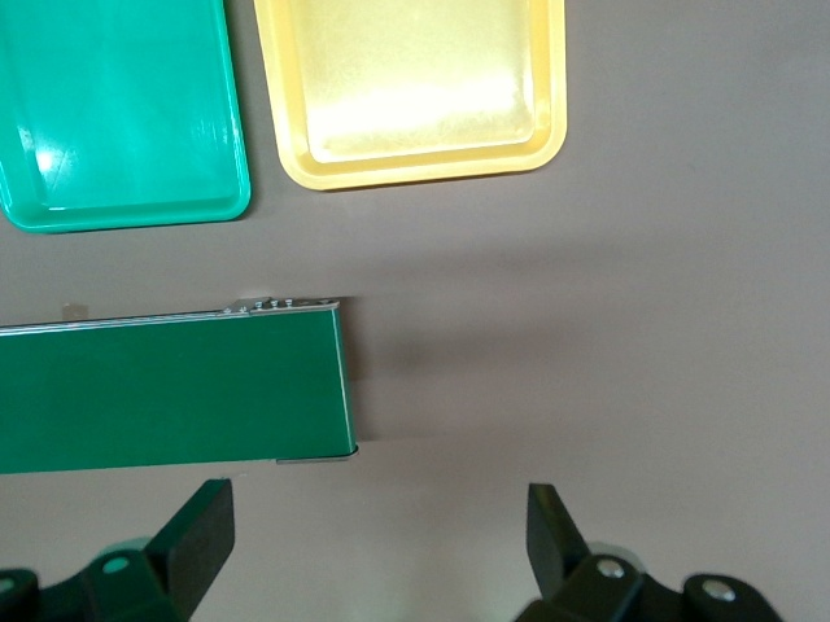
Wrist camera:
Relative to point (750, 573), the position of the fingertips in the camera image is higher.
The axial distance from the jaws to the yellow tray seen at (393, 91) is 33.7 cm.
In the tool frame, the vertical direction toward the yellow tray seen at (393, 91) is up.
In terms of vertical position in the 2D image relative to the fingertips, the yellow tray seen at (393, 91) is further up.
